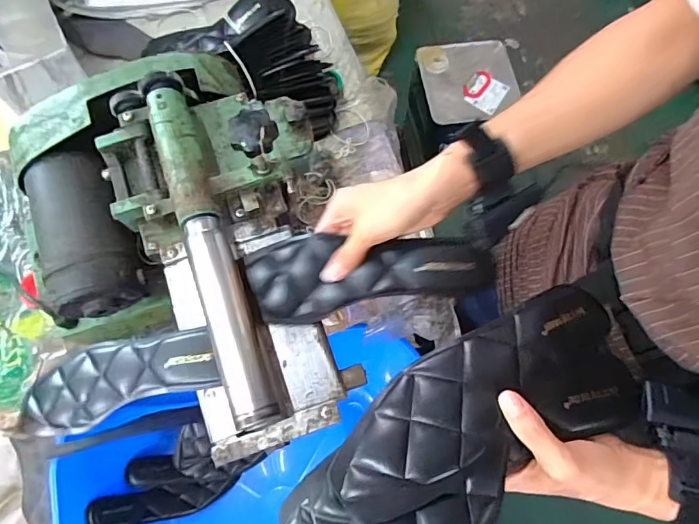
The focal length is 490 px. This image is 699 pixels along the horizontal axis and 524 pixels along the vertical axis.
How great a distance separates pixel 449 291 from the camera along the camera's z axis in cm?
42.9

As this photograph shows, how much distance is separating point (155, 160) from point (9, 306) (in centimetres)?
37.4

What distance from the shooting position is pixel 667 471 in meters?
0.315

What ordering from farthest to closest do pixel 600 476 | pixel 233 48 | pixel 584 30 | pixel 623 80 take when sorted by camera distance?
pixel 584 30, pixel 233 48, pixel 623 80, pixel 600 476

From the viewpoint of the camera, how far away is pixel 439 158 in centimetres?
38.9

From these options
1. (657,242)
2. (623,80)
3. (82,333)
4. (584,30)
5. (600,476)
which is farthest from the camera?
(584,30)

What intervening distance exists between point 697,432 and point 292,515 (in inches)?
11.02

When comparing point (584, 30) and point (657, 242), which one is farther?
point (584, 30)

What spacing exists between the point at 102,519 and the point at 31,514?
0.146 meters

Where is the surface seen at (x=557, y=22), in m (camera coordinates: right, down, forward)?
(0.721, -0.827, 1.684)

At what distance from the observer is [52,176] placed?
512mm

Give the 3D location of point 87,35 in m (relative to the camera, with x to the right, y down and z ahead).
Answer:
(-0.429, -0.371, 0.816)

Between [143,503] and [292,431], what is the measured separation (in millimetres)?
546

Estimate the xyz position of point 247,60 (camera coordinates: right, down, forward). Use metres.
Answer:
(-0.144, -0.284, 0.698)

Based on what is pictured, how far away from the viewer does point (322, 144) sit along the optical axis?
74.7 cm

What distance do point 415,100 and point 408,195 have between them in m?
0.952

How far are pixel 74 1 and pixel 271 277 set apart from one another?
2.223 feet

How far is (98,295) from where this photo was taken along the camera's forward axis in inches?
19.21

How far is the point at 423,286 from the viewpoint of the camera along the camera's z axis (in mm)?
429

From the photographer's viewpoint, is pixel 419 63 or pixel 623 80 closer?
pixel 623 80

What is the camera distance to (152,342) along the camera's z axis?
45.1cm

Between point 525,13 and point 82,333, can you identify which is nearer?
point 82,333

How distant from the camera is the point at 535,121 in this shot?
1.246ft
